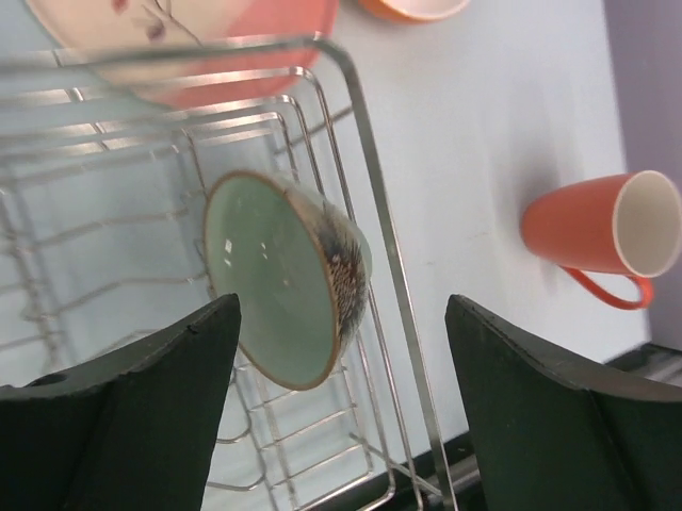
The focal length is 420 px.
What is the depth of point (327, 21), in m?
0.317
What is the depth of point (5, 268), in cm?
25.1
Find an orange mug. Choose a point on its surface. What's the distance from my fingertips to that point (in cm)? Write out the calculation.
Where the fingertips would meet: at (342, 305), depth ≈ 14.9 cm
Orange mug: at (602, 235), depth ≈ 31.4 cm
Ahead = object depth - fingertip depth = 31.4 - 14.9 = 16.5 cm
Right of the fingertips ≈ 19.6 cm
Down from the fingertips ≈ -3.4 cm
Straight-line distance = √(ahead² + right² + down²) = √(16.5² + 19.6² + (-3.4)²) = 25.8 cm
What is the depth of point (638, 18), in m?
0.450
